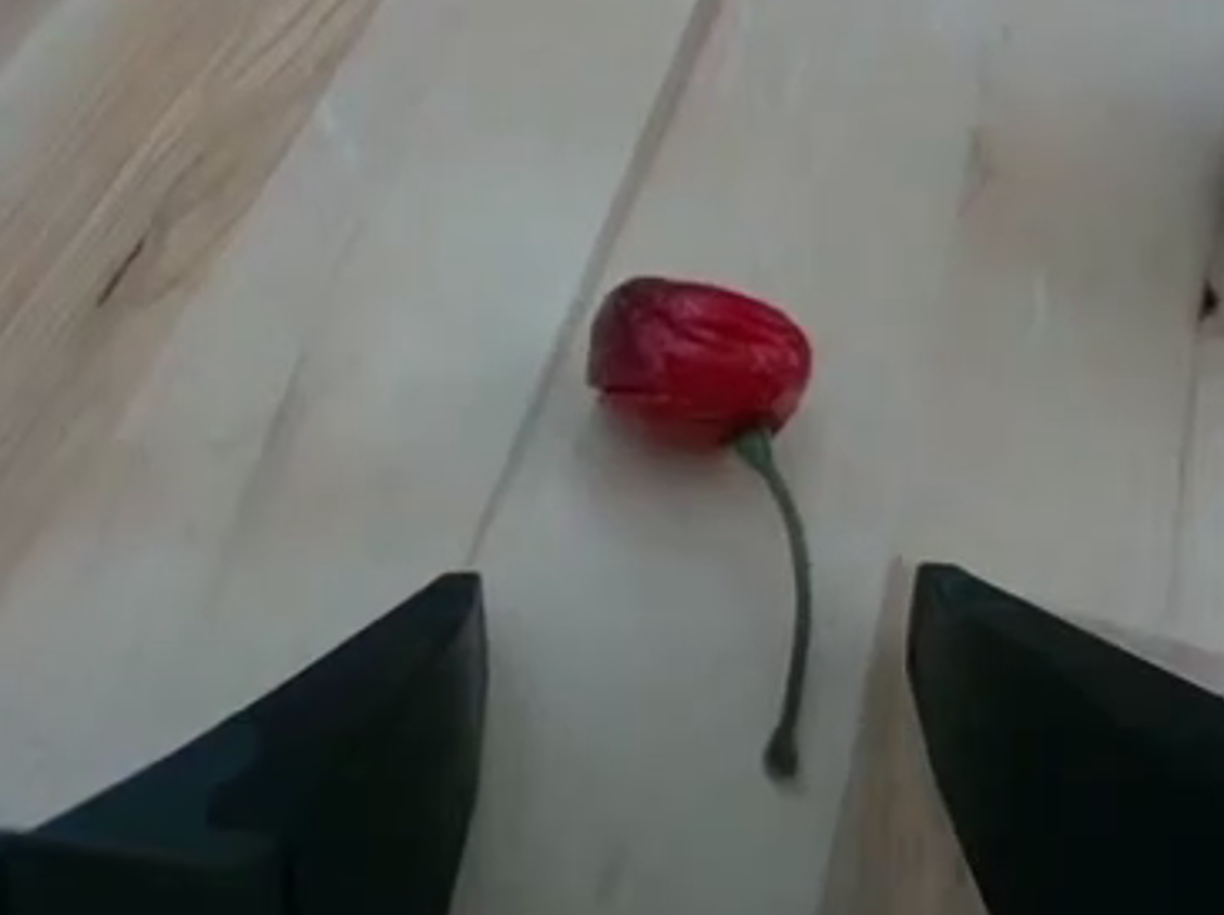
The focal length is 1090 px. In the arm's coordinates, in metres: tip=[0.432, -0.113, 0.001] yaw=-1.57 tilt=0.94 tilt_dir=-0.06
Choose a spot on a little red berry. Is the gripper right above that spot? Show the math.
Little red berry: pixel (702, 356)
Where the gripper would land: (683, 639)
Gap right in the image ≈ 0.000 m
Gap up in the image ≈ 0.023 m
Image right, in the arm's axes = (cos(yaw), sin(yaw)) = (cos(-1.57), sin(-1.57)) = (0.001, -1.000)
Image up, in the arm's axes = (-sin(yaw), cos(yaw)) = (1.000, 0.001)
Move = gap right × image right + gap up × image up = 0.000 × (0.001, -1.000) + 0.023 × (1.000, 0.001) = (0.023, 0.000) m
Target = tip + move = (0.432, -0.113) + (0.023, 0.000) = (0.455, -0.113) m
Length of the move = √(0.023² + 0.000²) = 0.023 m
Lined up (within 0.02 m)? 0.023 ≥ 0.02, so no
